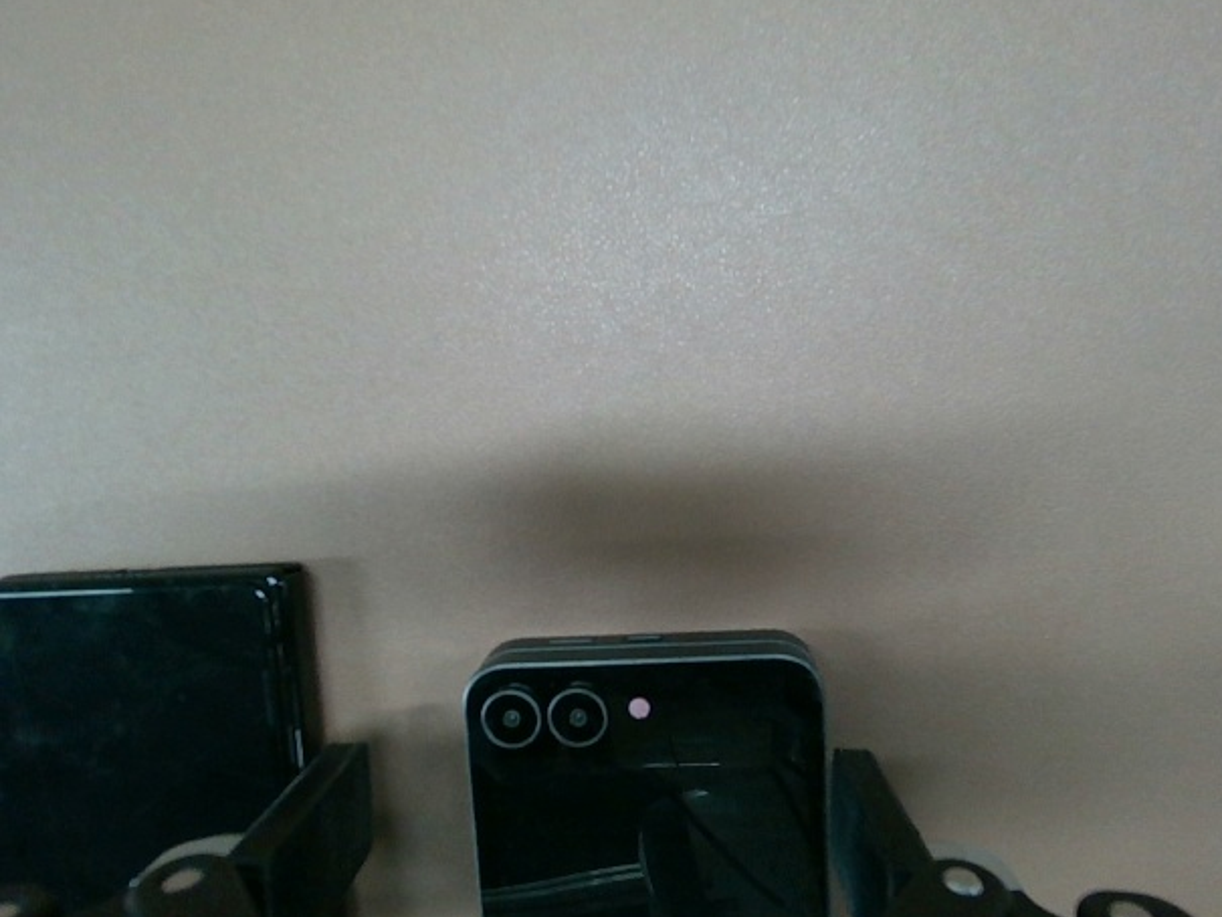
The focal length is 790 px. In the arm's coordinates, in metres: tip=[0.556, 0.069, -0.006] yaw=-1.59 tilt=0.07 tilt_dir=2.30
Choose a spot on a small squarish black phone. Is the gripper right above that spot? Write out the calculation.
Small squarish black phone: pixel (649, 768)
Spot straight below the gripper: (603, 765)
Offset right in the picture ~ 0.010 m
Offset up in the picture ~ 0.005 m
Picture right, in the arm's axes = (cos(yaw), sin(yaw)) = (cos(-1.59), sin(-1.59)) = (-0.019, -1.000)
Picture up, in the arm's axes = (-sin(yaw), cos(yaw)) = (1.000, -0.019)
Move = offset right * picture right + offset up * picture up = 0.010 * (-0.019, -1.000) + 0.005 * (1.000, -0.019) = (0.005, -0.010) m
Goal = tip + move = (0.556, 0.069) + (0.005, -0.010) = (0.561, 0.059) m
Distance to move = sqrt(0.005**2 + (-0.010)**2) = 0.011 m
Lined up (within 0.02 m)? 0.011 < 0.02, so yes
